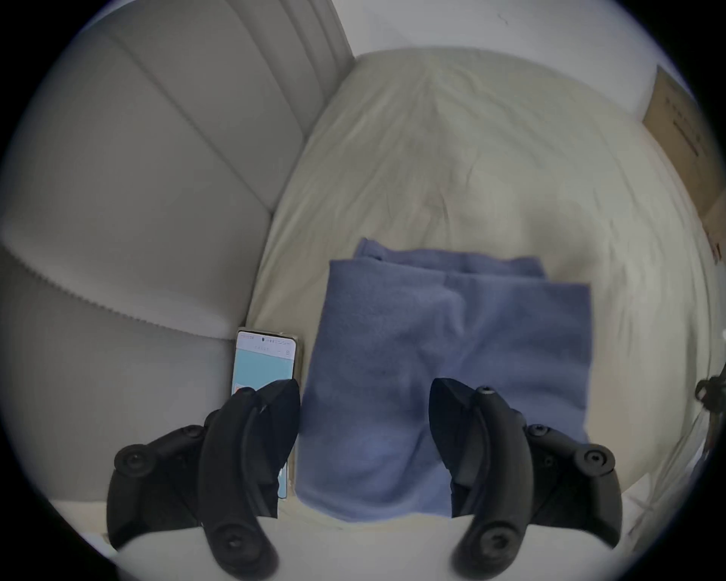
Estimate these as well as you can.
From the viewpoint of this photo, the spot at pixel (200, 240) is 15 centimetres away.
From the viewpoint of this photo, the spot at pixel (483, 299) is 15 centimetres away.
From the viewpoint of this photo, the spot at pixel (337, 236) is 21 centimetres away.
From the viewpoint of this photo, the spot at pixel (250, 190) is 20 centimetres away.
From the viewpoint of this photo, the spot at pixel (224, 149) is 15 centimetres away.
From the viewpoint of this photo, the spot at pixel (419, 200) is 20 centimetres away.
